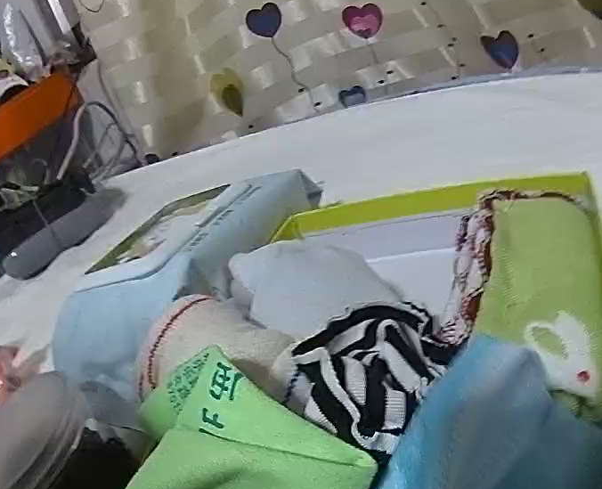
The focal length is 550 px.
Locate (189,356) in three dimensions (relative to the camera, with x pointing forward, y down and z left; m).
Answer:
(0.162, 0.032, 0.034)

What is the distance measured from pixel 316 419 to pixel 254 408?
18 mm

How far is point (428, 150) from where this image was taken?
1.279ft

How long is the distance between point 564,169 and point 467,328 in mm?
189

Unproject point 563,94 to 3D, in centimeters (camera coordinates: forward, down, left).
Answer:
(40.3, -13.3, -20.3)

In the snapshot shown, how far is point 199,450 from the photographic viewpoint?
0.12 metres

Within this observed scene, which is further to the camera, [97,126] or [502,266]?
[97,126]

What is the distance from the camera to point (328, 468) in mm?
111

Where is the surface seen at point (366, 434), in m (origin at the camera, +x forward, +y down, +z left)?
(0.126, 0.045, -0.015)

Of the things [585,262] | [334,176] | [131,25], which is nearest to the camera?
[585,262]

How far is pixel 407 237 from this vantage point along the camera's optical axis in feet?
0.88

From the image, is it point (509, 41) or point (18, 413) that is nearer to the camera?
point (18, 413)

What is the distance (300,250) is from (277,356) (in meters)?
0.05

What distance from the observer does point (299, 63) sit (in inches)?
27.91

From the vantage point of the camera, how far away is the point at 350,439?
4.93 inches

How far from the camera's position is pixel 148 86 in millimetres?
720

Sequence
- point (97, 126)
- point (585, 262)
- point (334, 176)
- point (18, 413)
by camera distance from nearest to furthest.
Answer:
point (585, 262) → point (18, 413) → point (334, 176) → point (97, 126)

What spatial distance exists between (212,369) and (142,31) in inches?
26.56

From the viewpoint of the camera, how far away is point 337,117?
1.787ft

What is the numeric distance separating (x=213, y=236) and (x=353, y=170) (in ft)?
0.61

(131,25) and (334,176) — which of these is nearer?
(334,176)

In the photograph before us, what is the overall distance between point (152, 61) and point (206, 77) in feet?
0.26

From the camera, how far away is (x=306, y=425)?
11.9 cm
